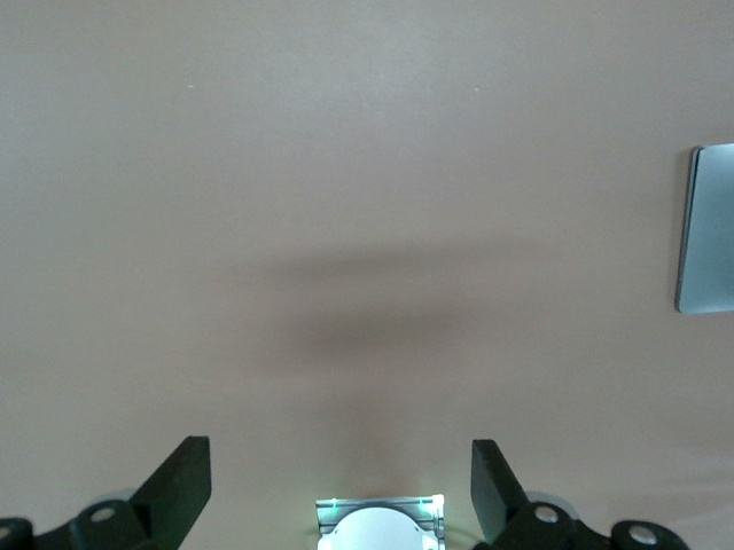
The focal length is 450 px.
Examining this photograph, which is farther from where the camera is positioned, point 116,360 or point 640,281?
point 116,360

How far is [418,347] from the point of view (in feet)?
1.959

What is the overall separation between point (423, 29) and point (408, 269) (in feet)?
0.905

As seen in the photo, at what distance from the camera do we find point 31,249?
1.862 ft

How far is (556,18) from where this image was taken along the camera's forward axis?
0.481 meters

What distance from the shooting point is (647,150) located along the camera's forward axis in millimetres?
519

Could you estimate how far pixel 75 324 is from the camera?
59.7 centimetres

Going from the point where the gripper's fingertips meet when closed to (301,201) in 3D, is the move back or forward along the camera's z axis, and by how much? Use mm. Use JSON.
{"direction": "forward", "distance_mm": 379}

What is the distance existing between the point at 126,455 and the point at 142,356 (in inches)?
6.69

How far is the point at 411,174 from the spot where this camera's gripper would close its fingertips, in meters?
0.418

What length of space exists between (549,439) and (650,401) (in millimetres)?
147

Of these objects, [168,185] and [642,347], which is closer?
[168,185]

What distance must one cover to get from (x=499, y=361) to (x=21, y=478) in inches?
28.94

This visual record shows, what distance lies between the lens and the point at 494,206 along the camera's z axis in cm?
54.1

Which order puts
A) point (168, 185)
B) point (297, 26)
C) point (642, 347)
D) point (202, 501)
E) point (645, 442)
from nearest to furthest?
point (202, 501) < point (297, 26) < point (168, 185) < point (642, 347) < point (645, 442)

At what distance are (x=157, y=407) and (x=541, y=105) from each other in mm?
643

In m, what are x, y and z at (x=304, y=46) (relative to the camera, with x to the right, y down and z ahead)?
(-0.074, -0.262, 0.494)

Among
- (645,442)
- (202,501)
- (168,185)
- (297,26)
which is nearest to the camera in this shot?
(202,501)

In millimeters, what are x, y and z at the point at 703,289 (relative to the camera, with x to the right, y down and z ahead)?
(424, 12, 561)

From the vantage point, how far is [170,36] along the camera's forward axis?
0.493m

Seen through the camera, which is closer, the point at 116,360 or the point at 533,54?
the point at 533,54

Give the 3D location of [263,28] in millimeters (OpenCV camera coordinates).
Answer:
(-119, -280, 489)

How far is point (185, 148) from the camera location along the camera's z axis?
0.528 m

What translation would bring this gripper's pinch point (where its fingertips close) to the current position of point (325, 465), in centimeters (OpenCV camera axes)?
(-5.7, 21.2, 49.0)

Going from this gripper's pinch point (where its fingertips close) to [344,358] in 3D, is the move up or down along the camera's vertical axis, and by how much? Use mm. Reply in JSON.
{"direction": "down", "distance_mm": 44}

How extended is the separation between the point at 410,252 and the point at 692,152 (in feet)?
1.152

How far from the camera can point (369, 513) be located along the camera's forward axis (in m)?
0.665
